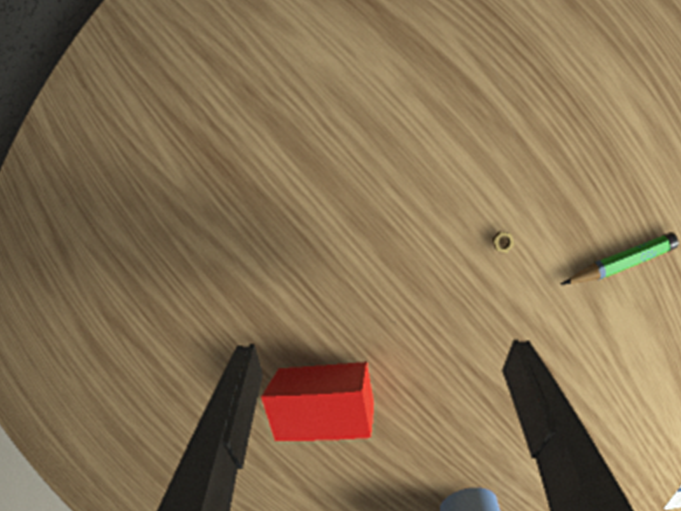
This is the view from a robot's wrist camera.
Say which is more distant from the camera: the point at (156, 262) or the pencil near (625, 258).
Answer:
point at (156, 262)
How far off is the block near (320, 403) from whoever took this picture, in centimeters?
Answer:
17.2
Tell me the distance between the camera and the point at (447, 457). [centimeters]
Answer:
20.6
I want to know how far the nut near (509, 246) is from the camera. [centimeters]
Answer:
17.3
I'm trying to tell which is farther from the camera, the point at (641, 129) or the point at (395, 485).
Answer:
point at (395, 485)
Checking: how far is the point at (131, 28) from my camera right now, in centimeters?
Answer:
18.2
